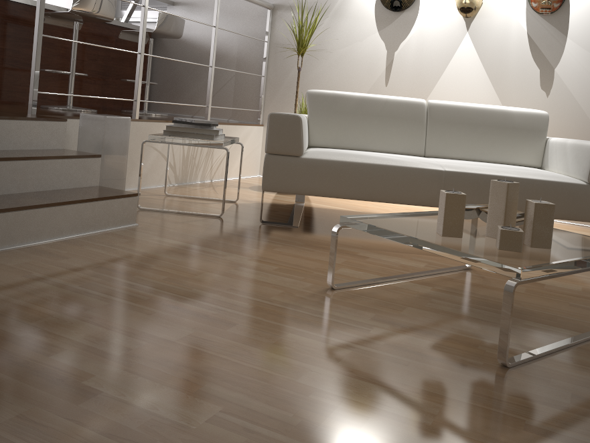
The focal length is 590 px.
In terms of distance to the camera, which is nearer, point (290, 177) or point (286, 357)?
point (286, 357)

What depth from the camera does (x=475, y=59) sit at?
4130mm

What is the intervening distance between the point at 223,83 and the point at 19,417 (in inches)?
171

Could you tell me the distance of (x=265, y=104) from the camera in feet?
16.4

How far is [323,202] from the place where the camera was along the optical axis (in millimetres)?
3991

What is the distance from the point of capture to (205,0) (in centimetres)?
517

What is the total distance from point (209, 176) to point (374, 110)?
1.58 meters

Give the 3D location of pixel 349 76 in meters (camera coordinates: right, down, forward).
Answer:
(0.44, -1.16, 4.61)

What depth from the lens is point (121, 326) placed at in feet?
5.22

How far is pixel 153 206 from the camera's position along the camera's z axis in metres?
3.30

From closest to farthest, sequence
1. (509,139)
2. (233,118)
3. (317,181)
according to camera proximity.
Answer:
(317,181) → (509,139) → (233,118)

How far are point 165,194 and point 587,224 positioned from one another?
2800 millimetres

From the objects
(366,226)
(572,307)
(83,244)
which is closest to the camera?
(366,226)

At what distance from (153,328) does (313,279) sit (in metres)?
0.72

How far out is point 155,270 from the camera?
2105 mm

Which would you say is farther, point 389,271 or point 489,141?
point 489,141

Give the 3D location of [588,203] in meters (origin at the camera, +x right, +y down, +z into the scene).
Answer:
(1.42, -0.09, 2.81)

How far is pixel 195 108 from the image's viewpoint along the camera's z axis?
5362 millimetres

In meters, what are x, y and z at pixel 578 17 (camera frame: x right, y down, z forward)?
(1.93, -1.37, 3.77)

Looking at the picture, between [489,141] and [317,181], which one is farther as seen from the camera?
[489,141]

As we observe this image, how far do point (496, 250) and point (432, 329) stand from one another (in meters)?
0.29

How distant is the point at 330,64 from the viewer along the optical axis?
4671 millimetres

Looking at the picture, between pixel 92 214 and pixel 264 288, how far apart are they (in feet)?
3.12
